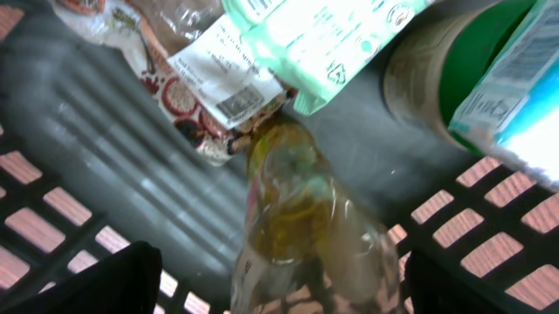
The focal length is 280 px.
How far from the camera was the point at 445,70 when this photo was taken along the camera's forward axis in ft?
0.384

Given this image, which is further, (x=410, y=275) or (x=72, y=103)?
(x=72, y=103)

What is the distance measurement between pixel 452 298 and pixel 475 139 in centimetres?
4.9

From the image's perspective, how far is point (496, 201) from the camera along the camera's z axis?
15.5 cm

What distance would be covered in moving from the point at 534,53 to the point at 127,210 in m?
0.217

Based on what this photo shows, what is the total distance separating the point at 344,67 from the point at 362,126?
0.220 ft

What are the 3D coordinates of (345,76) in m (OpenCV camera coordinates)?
(0.030, -0.038, 0.132)

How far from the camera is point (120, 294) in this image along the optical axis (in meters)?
0.078

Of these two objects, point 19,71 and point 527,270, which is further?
point 19,71

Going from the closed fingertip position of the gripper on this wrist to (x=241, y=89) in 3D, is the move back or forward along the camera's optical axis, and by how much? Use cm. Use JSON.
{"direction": "forward", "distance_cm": 4.8}

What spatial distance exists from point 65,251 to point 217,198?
0.087 m

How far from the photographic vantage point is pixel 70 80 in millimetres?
167

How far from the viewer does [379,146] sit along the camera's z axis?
0.193m

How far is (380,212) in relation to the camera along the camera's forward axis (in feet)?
0.662

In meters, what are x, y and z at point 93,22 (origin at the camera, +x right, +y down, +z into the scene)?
(-0.082, -0.060, 0.123)

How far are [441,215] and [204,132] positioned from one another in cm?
15.1

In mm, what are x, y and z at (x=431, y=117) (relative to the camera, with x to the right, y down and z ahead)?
(69, -18, 129)

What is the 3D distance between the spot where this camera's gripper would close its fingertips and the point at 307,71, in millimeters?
81

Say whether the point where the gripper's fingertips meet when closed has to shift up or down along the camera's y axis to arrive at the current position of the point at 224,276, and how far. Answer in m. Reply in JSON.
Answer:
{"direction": "down", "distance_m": 0.057}

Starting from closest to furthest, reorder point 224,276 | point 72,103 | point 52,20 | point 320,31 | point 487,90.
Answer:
point 487,90 < point 320,31 < point 52,20 < point 72,103 < point 224,276

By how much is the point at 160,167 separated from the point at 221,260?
0.082m

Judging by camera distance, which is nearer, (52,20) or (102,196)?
(52,20)

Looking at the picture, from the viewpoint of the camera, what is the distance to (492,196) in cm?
15.8

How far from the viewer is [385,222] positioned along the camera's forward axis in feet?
0.643

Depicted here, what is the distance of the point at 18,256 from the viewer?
129mm

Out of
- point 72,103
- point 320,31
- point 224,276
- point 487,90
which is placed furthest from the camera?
point 224,276

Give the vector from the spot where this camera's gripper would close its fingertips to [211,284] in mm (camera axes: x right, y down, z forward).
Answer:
(-50, 60, 114)
